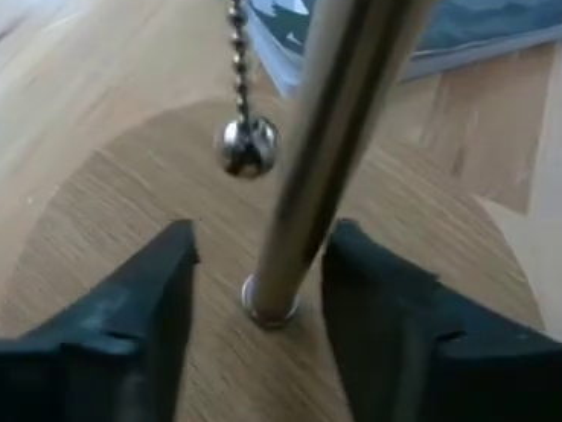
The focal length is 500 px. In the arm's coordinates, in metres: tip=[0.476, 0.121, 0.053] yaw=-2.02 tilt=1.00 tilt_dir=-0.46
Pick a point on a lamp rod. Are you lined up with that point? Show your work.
Lamp rod: at (335, 93)
Where the gripper would land if lowered straight down: (260, 243)
Gap right in the picture ≈ 0.005 m
Gap up in the picture ≈ -0.006 m, after correcting for the viewing angle (in raw pixels, the point is above the landing spot)
Picture right, in the arm's axes = (cos(yaw), sin(yaw)) = (cos(-2.02), sin(-2.02)) = (-0.434, -0.901)
Picture up, in the arm's axes = (-sin(yaw), cos(yaw)) = (0.901, -0.434)
Move = gap right · picture right + gap up · picture up = 0.005 · (-0.434, -0.901) + (-0.006) · (0.901, -0.434) = (-0.008, -0.002) m
Goal = tip + move = (0.476, 0.121) + (-0.008, -0.002) = (0.468, 0.119) m
Length of the move = √((-0.008)² + (-0.002)²) = 0.008 m
Lined up (within 0.02 m)? 0.008 < 0.02, so yes
